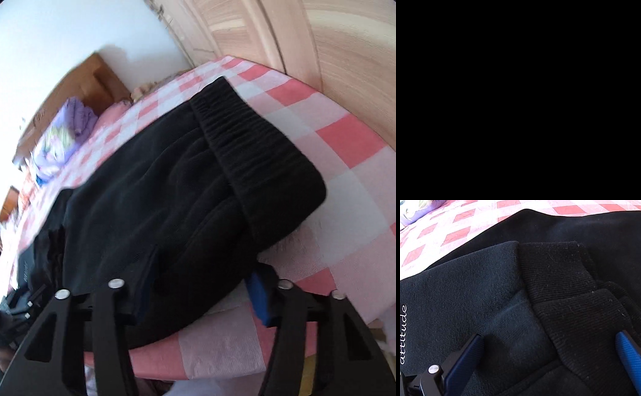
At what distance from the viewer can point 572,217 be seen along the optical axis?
0.197 metres

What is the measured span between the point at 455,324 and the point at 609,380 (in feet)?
0.359

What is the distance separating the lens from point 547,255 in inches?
4.89

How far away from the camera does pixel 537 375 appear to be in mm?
80

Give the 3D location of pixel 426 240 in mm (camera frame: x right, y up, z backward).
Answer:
(-216, 121, -292)

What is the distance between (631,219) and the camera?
17.3 centimetres

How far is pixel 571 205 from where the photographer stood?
0.276 metres

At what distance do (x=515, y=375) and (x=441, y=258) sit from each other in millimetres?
167

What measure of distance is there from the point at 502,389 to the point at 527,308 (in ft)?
0.170

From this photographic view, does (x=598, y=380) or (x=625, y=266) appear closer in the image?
(x=598, y=380)

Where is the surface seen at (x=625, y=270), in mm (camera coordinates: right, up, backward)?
(102, 27, -128)

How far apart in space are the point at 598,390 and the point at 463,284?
12.3 centimetres

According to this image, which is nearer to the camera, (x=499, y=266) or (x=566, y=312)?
(x=566, y=312)

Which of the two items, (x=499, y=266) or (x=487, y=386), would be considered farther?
(x=499, y=266)

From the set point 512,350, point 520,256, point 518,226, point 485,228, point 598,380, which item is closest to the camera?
point 598,380

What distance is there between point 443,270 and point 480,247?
0.063 meters

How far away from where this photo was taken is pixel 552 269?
0.119 metres

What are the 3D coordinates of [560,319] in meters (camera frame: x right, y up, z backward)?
(0.024, -0.013, -0.091)

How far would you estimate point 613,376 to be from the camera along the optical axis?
70mm

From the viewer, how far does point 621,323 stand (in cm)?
8.9

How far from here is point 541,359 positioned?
83 millimetres

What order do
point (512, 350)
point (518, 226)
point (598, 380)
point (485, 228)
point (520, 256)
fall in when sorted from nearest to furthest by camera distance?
point (598, 380)
point (512, 350)
point (520, 256)
point (518, 226)
point (485, 228)

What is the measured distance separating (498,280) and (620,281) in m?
0.107
